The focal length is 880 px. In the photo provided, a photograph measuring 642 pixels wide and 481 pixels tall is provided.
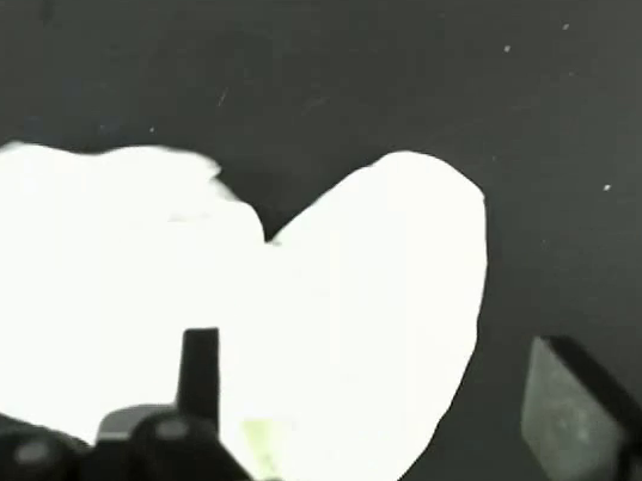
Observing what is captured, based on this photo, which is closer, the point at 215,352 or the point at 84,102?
the point at 215,352

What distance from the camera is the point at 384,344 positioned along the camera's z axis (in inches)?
12.93

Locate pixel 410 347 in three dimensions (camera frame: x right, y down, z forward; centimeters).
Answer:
(3.2, 4.0, 32.8)

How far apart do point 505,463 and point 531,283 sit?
3.38 inches

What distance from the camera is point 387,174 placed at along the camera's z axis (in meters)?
0.303

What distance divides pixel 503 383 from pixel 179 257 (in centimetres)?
13.2

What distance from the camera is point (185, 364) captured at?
0.469ft

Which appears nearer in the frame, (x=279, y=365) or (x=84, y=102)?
(x=84, y=102)

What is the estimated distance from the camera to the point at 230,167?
1.027 feet

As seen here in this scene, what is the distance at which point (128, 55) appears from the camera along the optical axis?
298 mm

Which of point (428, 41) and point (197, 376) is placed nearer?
point (197, 376)

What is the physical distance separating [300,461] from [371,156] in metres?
0.128

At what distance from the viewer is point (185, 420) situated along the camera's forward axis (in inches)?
4.83

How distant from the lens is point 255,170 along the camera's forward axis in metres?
0.312

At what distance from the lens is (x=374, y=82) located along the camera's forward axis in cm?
29.0

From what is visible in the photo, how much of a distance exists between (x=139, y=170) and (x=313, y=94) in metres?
0.070

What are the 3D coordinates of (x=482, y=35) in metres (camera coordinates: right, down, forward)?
(0.048, -0.062, 0.278)

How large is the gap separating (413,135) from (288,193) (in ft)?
0.159

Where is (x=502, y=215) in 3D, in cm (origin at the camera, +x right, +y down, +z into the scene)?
(6.0, -0.8, 30.7)

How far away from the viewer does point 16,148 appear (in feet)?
1.055

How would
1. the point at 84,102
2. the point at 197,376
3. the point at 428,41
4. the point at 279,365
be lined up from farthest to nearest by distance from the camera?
1. the point at 279,365
2. the point at 84,102
3. the point at 428,41
4. the point at 197,376

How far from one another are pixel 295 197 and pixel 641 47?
4.64 inches

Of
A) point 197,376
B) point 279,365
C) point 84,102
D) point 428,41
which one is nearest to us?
point 197,376
